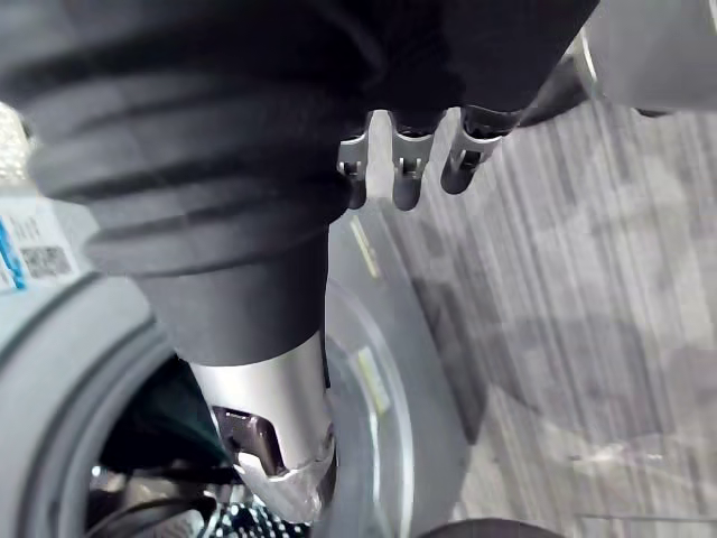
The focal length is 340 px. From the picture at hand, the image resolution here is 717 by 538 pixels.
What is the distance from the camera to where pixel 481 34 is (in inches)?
2.64

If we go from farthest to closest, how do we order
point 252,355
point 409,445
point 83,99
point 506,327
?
1. point 506,327
2. point 409,445
3. point 252,355
4. point 83,99

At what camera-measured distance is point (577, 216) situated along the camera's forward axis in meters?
0.538

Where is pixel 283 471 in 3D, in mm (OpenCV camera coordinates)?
(-14, 40, 71)

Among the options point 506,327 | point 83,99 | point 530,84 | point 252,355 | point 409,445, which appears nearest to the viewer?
point 83,99

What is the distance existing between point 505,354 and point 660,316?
23.9 centimetres

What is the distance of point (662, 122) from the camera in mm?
459

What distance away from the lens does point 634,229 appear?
0.504 meters

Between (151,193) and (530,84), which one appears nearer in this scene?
(151,193)

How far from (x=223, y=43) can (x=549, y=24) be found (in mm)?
65

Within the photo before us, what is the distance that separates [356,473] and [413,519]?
9.9cm

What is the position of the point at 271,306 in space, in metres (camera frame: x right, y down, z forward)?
(-0.014, 0.005, 0.061)

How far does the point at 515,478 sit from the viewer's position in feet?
2.302

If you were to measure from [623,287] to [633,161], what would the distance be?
18.8 cm

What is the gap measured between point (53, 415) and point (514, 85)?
27.7 cm

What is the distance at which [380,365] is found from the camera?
1.457ft

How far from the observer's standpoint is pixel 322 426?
0.237 feet

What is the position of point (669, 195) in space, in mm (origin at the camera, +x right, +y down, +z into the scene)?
(453, -122, 473)

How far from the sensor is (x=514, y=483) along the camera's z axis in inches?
27.83

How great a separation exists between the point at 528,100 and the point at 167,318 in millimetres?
107

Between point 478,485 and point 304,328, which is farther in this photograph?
point 478,485

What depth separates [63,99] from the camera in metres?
0.042
